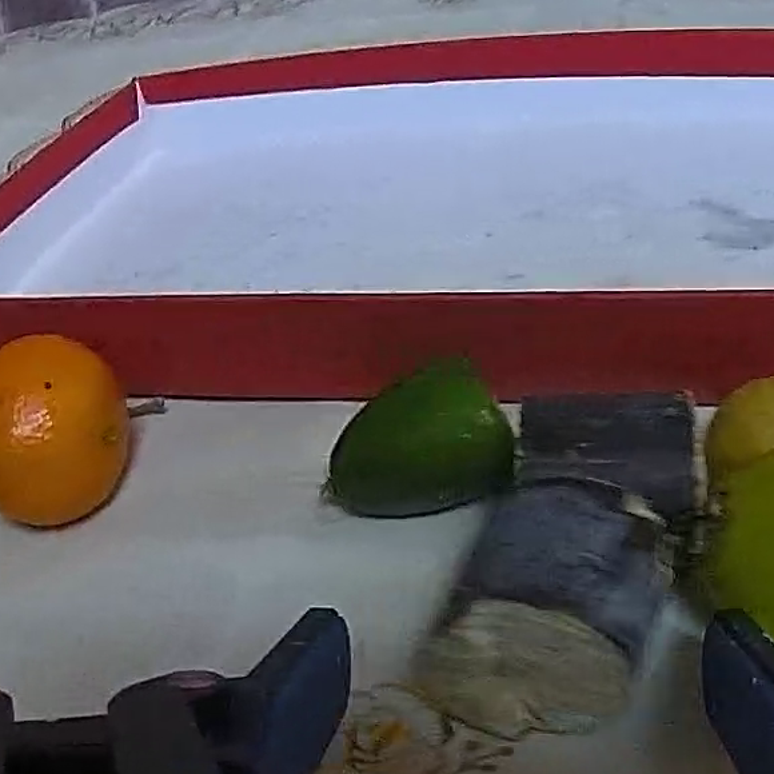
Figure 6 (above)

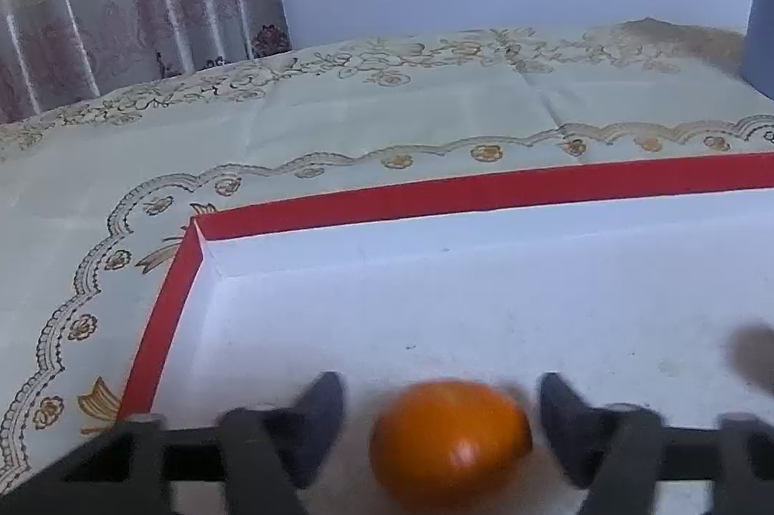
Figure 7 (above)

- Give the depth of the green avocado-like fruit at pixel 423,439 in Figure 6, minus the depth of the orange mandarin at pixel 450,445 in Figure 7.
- 73 mm
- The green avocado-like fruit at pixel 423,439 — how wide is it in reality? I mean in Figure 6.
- Approximately 28 mm
